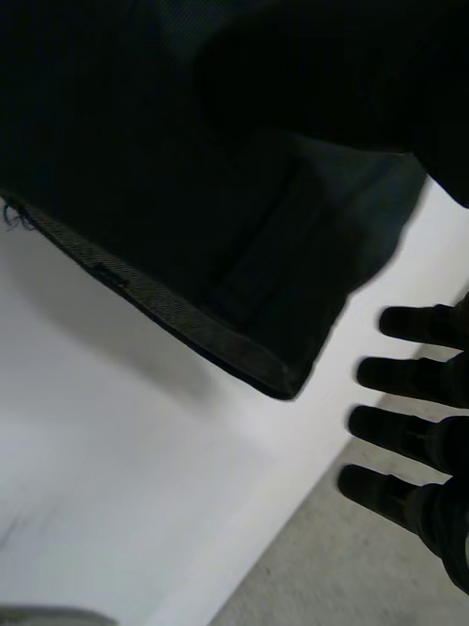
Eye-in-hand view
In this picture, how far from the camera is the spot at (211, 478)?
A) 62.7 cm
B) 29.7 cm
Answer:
B
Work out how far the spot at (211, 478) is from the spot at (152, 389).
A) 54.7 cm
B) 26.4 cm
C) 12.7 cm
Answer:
C
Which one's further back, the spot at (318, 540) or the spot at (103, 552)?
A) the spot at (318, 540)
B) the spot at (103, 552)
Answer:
A
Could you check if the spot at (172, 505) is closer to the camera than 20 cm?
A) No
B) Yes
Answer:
A
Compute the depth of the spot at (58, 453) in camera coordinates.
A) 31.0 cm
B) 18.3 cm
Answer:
B
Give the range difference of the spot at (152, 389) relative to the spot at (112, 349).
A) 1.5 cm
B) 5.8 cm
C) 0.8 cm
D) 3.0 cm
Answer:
D
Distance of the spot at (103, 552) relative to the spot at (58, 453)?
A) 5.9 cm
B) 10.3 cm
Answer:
B
